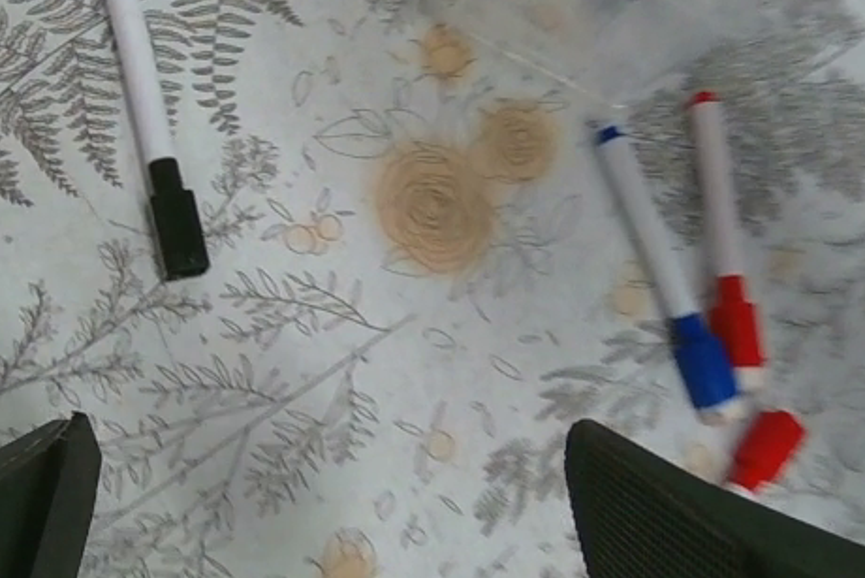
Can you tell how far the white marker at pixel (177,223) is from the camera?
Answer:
roughly 22.7 cm
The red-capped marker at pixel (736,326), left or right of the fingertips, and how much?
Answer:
14.3 cm to the right
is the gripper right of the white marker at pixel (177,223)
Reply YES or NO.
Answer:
YES
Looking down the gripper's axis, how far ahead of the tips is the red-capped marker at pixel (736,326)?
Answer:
roughly 10.1 cm
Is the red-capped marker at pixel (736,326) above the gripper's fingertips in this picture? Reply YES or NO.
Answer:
YES
